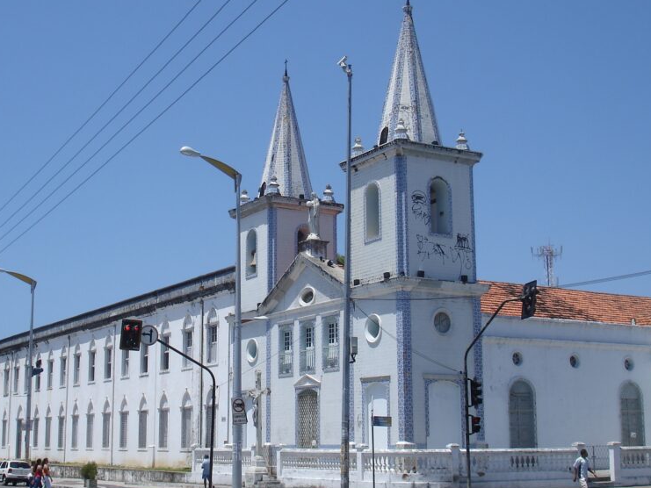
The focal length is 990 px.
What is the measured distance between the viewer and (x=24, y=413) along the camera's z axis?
2700 inches

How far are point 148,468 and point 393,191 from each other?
21184 mm

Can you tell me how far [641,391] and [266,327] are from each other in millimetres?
15639

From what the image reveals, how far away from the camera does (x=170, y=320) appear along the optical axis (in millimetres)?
49845

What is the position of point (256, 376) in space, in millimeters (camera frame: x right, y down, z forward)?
(-2920, 5599, 41718)

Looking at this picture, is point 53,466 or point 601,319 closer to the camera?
point 601,319

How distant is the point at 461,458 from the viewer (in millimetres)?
30892

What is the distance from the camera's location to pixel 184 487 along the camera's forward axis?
127 feet

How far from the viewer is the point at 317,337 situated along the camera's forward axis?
38.1 metres

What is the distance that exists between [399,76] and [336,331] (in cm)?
984

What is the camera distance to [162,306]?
167 ft

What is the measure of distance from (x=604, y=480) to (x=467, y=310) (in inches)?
289

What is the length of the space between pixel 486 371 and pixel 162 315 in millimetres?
20027

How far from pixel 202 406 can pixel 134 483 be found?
15.4 ft

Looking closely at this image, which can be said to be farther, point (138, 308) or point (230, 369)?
point (138, 308)

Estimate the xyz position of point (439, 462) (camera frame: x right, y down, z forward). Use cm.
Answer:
(351, 671, 3061)

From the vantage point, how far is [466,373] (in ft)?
106

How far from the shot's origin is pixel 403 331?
33.9m

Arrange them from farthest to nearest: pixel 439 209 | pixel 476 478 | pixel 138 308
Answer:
pixel 138 308
pixel 439 209
pixel 476 478

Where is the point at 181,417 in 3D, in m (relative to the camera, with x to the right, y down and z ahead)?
(-6.88, 8.29, 47.25)

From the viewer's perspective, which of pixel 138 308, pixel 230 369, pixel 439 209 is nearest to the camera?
pixel 439 209

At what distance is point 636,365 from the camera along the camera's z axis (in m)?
41.3

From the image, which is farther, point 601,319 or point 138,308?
point 138,308
